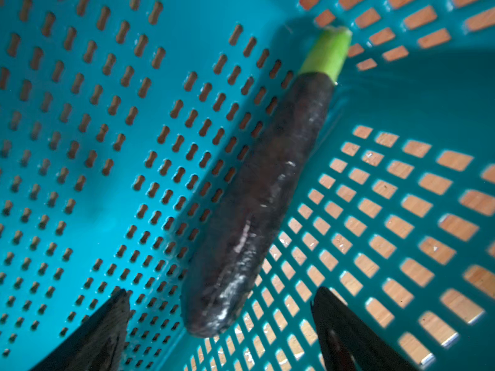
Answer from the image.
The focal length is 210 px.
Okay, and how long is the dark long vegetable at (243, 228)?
Approx. 16.7 centimetres.
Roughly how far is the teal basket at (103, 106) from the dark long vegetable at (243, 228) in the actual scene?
Approx. 9.5 centimetres.
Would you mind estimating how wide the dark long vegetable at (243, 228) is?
Approx. 3.1 centimetres.
